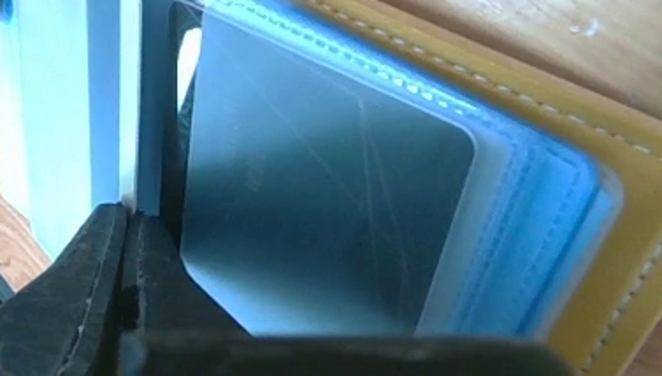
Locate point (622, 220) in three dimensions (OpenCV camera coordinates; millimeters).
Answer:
(34, 4, 101)

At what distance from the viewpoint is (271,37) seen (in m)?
0.113

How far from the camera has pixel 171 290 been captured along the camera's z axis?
0.322ft

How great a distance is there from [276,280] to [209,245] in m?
0.015

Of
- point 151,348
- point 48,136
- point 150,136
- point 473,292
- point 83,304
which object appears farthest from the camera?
point 48,136

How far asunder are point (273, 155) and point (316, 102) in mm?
14

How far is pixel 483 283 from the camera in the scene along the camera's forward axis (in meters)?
0.111

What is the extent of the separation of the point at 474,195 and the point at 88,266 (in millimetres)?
54

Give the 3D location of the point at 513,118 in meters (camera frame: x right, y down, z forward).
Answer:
(0.022, -0.009, 0.102)

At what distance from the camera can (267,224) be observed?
12.9 centimetres

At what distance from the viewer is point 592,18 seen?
9.7 cm

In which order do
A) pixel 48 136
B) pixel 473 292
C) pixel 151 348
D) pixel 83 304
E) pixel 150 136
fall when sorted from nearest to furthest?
1. pixel 151 348
2. pixel 83 304
3. pixel 473 292
4. pixel 150 136
5. pixel 48 136

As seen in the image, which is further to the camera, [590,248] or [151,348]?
[590,248]

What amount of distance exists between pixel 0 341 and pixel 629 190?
75 mm

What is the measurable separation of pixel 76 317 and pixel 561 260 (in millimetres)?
61

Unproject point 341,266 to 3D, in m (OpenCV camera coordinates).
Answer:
(0.001, 0.012, 0.124)

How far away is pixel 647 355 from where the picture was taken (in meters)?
0.111

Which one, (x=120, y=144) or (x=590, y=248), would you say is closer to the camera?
(x=590, y=248)

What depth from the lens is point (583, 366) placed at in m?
0.112

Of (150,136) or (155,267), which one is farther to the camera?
(150,136)

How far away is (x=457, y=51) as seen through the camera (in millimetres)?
105

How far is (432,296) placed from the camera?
116 mm

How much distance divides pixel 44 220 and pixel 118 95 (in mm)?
60
